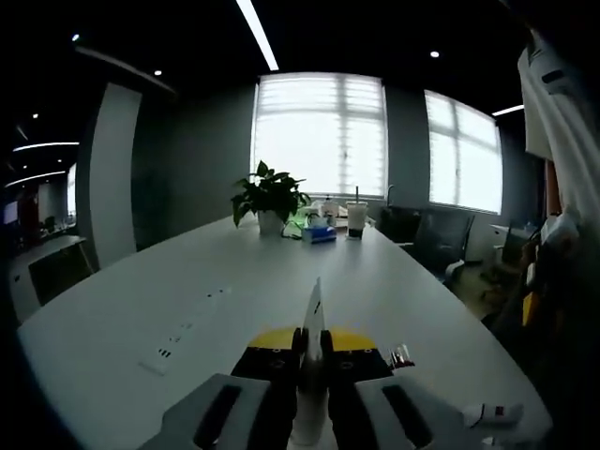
Does pixel column 185, row 252 appear closer to the camera than pixel column 348, row 188 in this picture? -> Yes
Can you estimate how far pixel column 362, row 342 is from pixel column 348, row 188? Round it. -> I get 244 centimeters.
how far between pixel column 281, row 159 and pixel column 180, row 154
Round it. -> Approximately 148 centimeters.
Give the depth of pixel column 281, row 159 relative to the camera. Round it. -> That's 233 centimeters.
Guess how far pixel column 218, row 94 is from the lens. Round it. -> It's about 200 centimeters away.
Which has the larger depth value, pixel column 362, row 342 or pixel column 180, row 154? -> That's pixel column 180, row 154.
If I'm looking through this camera, how far away is pixel column 429, row 216? Round it. -> Approximately 155 centimeters.
